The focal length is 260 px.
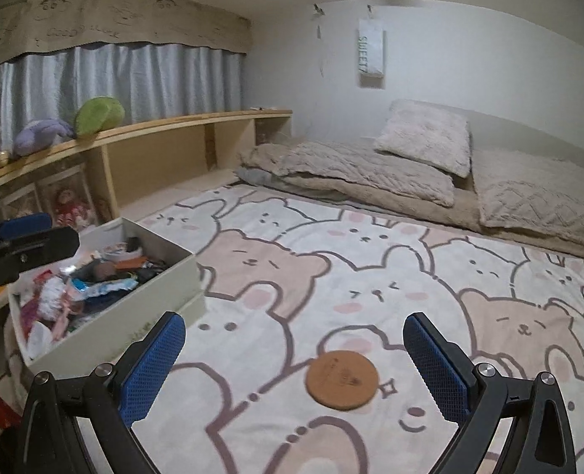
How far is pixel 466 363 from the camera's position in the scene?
6.6 centimetres

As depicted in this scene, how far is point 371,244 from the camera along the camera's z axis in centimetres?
63.8

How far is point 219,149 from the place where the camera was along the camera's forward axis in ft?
3.982

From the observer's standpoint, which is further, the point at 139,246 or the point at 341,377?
the point at 139,246

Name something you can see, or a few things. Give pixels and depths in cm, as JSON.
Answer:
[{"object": "white open box", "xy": [146, 291], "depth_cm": 30.1}, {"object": "wooden shelf", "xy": [159, 127], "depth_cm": 67.2}, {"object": "round brown cork coaster", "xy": [342, 378], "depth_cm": 29.4}, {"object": "bear-print blanket", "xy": [377, 270], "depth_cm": 53.3}]

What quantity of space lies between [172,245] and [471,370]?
0.430 m

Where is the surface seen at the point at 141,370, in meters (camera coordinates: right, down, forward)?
(-0.050, 0.045, 0.068)

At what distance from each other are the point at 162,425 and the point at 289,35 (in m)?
1.608

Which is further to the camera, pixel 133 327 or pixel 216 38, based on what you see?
pixel 216 38

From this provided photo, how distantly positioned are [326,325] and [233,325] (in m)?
0.151

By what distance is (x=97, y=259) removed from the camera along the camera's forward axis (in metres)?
0.373

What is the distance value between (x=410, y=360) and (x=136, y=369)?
0.361 m

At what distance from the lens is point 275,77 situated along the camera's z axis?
1263 mm

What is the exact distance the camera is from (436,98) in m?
0.932

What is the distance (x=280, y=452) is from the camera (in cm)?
20.8

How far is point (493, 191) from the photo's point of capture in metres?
0.689

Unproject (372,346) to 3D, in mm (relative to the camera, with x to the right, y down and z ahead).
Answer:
(119, 163, 349)

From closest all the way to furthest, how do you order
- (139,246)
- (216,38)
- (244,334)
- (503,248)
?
1. (244,334)
2. (139,246)
3. (503,248)
4. (216,38)
